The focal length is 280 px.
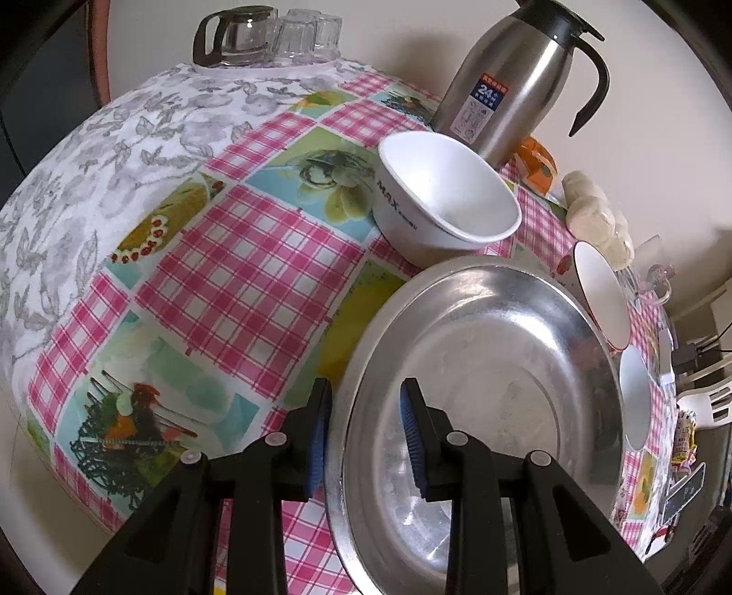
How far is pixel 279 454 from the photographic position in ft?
0.22

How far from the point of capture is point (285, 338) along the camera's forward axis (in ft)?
0.54

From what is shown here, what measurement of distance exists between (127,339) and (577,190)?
54.4 centimetres

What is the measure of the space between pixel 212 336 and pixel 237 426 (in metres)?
0.06

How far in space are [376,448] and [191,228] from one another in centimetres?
19.1

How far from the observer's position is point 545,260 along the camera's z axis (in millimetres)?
276

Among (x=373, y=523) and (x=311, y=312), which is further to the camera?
(x=311, y=312)

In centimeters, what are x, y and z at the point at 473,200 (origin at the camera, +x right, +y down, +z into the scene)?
(9.4, -8.6, 22.5)

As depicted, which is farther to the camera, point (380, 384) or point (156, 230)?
point (156, 230)

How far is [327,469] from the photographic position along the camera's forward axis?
3.38 inches

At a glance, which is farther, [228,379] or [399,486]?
[228,379]

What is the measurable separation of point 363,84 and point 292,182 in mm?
280

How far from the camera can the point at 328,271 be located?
0.19 m

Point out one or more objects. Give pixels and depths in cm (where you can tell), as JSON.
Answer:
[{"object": "steel plate", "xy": [481, 375], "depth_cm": 16.2}, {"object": "steel thermos jug", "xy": [508, 82]}, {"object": "small white bowl", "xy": [443, 192], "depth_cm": 24.0}, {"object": "pale blue bowl", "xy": [636, 398]}, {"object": "red-rimmed strawberry bowl", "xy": [600, 293], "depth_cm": 23.4}]

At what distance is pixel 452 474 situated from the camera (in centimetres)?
6.4

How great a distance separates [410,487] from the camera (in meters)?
0.12

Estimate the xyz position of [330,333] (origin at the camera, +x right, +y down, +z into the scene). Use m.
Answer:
(-0.022, 0.023, 0.174)

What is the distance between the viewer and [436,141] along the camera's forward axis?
20.7 cm
